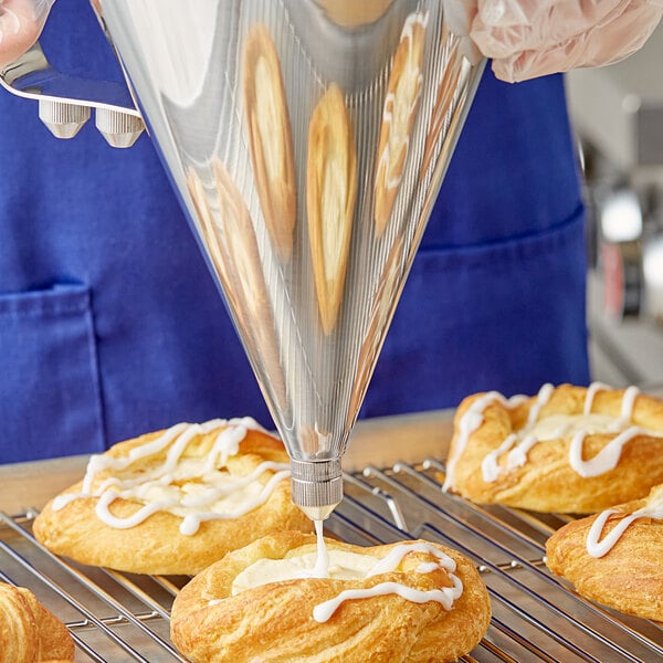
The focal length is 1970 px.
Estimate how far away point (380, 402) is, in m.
0.874
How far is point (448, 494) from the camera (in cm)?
77.2
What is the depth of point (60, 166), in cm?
81.6
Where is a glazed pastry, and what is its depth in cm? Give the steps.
Position in the image: (175, 500)
Edge pixels: (35, 533), (287, 471)
Size in the image = √((287 − 35)² + (533 − 471)²) = 260 px
Real size ≈ 9.7 cm
Depth = focal length × real size ÷ size in the image = 1970 × 9.7 ÷ 260 = 73.5 cm
